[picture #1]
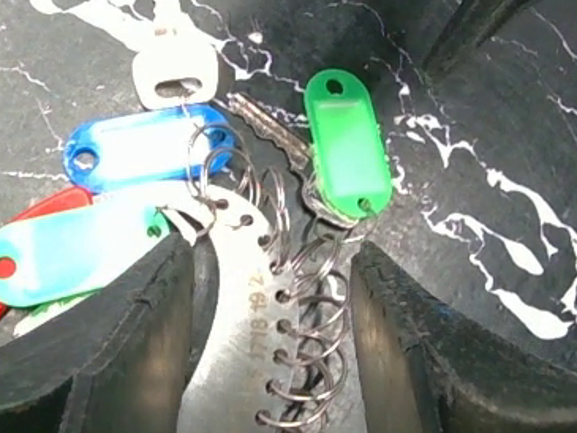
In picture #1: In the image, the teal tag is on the left.
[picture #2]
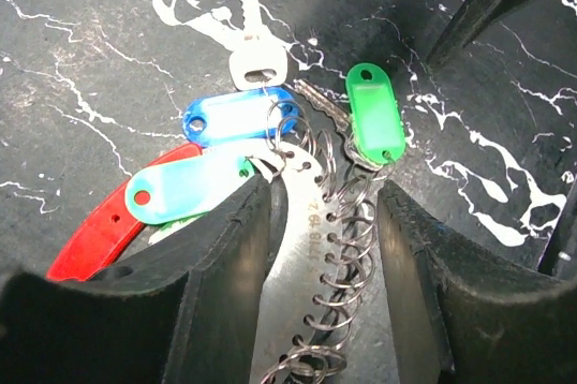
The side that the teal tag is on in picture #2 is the left.
